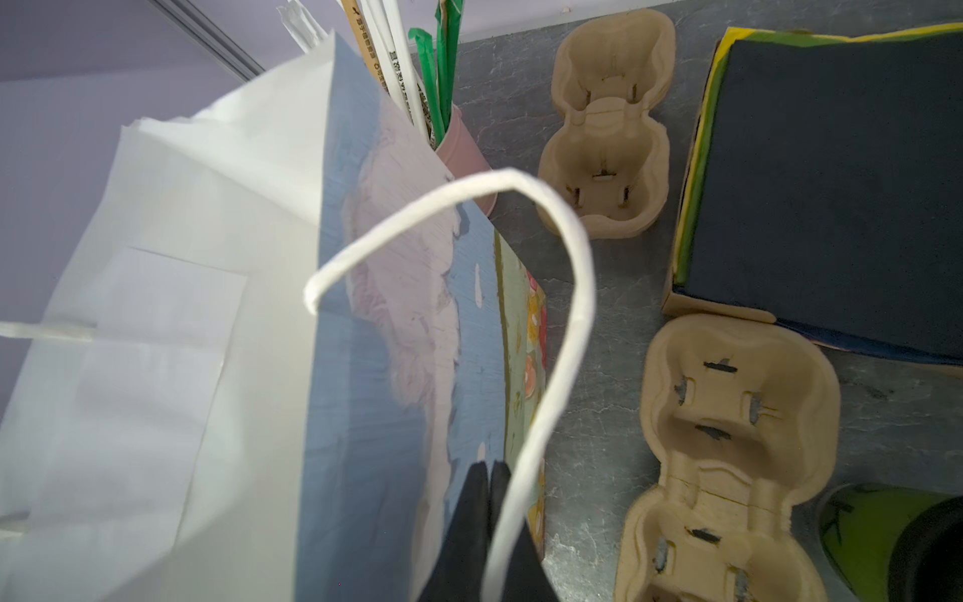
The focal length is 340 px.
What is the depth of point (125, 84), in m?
0.527
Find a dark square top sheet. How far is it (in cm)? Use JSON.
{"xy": [827, 239], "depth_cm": 21.9}
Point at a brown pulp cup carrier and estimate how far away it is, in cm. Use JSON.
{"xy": [740, 385], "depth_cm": 25.4}
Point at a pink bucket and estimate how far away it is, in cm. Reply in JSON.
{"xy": [459, 153], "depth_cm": 30.2}
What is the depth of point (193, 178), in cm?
12.9
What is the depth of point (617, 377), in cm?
29.0
